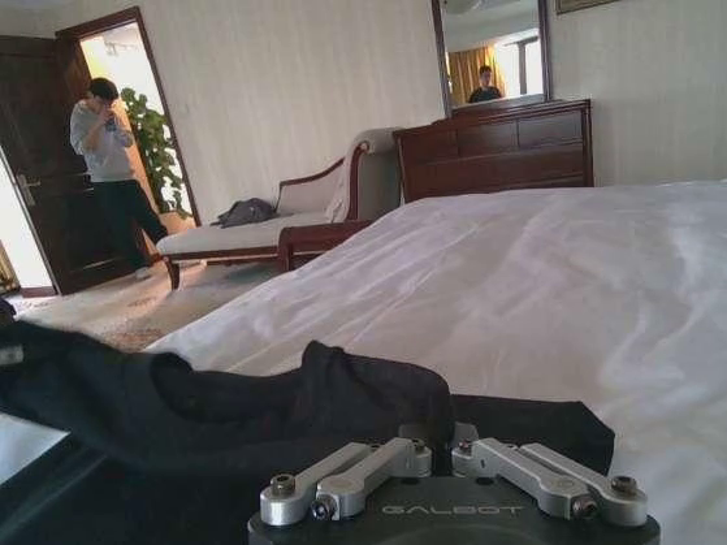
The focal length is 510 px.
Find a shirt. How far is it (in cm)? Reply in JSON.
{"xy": [108, 161], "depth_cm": 429.8}
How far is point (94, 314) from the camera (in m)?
3.525
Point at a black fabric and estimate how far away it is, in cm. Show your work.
Position in the image: (122, 200)
Edges: (110, 230), (150, 206)
Size in the image = sqrt((150 - 110)^2 + (230 - 206)^2) = 47 px
Real size: about 39.9 cm
Distance = focal length * real size / size in the image = 510 * 39.9 / 47 = 433.0 cm
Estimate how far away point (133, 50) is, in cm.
415.8
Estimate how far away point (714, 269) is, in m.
0.650
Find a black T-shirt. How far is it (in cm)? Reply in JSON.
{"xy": [481, 94], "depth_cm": 330.5}
